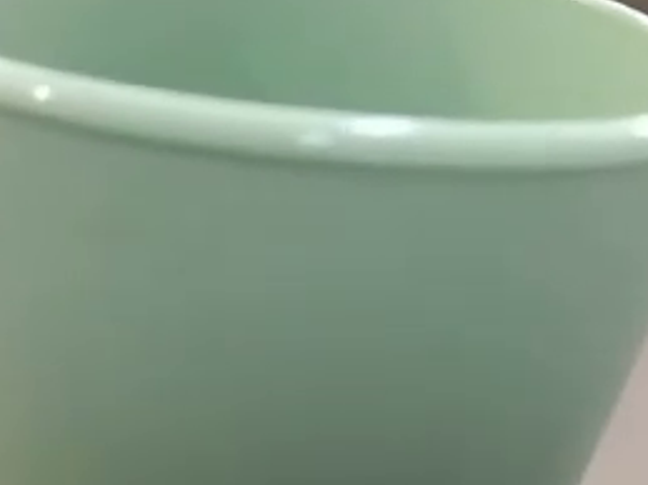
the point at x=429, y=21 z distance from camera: 115 mm.
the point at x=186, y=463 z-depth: 63 mm.
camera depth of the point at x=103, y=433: 62 mm.
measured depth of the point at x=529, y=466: 74 mm.
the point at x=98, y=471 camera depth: 64 mm.
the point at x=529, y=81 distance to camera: 109 mm.
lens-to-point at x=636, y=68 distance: 94 mm.
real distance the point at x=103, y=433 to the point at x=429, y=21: 74 mm.
